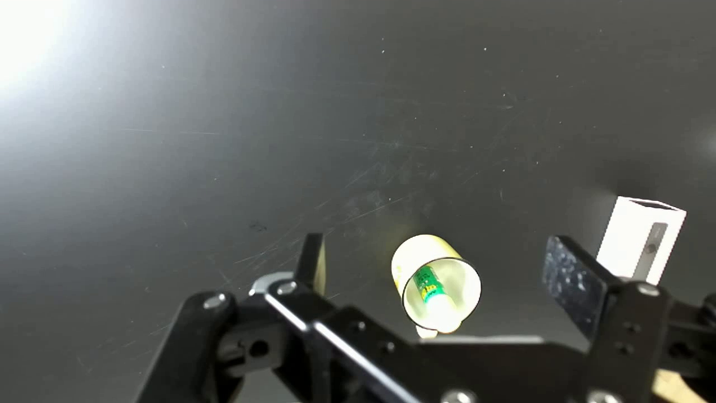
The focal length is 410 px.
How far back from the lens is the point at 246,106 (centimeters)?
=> 45.9 cm
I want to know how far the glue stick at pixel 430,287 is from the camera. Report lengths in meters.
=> 0.477 m
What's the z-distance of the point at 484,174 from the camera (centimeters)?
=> 52.5 cm
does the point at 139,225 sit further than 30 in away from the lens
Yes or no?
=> No
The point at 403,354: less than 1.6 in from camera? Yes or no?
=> No
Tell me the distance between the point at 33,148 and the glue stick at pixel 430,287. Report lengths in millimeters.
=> 463 mm
